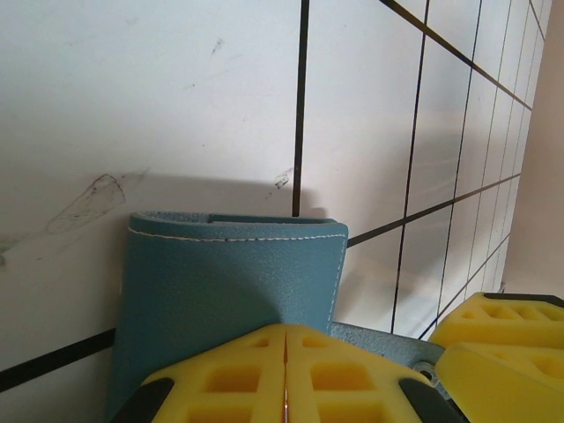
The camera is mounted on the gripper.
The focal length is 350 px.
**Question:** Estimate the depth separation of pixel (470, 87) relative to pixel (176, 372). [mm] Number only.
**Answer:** 190

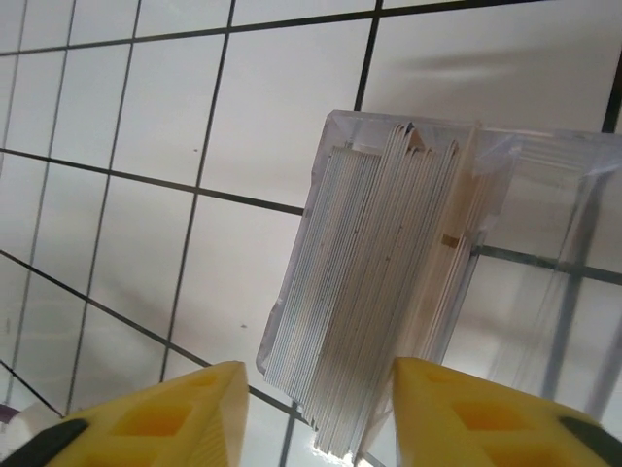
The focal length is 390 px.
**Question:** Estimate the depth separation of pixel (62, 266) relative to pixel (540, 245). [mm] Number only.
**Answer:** 178

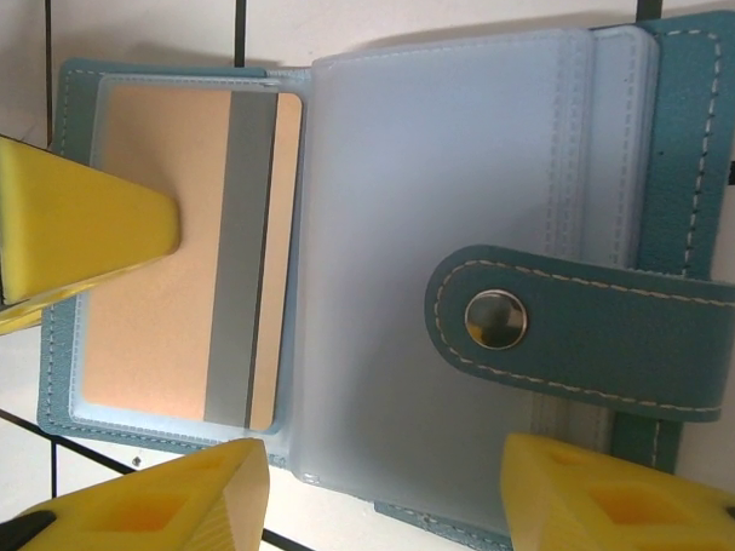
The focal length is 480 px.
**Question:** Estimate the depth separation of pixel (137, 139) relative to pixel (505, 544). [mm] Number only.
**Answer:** 29

